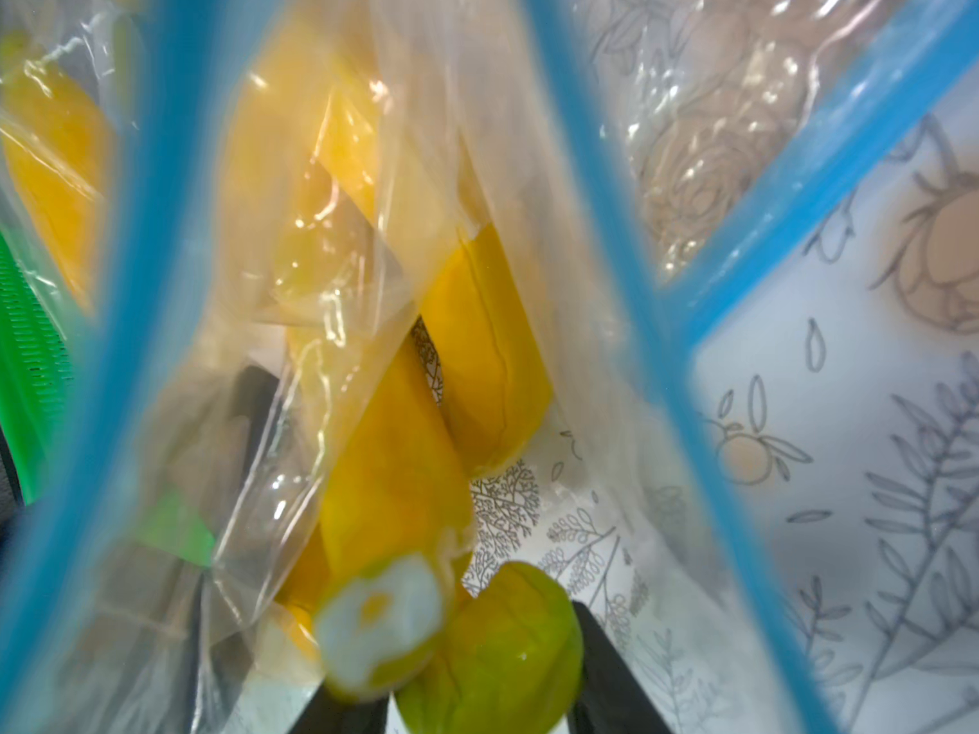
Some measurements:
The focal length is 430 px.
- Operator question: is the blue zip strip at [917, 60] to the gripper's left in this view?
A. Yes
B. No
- B.
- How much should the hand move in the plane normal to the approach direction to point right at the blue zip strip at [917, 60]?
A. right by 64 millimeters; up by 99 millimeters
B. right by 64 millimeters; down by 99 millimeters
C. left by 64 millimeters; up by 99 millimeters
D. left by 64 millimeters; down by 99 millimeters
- A.
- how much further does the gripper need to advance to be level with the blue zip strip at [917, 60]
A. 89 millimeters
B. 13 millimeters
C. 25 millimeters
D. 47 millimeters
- B.
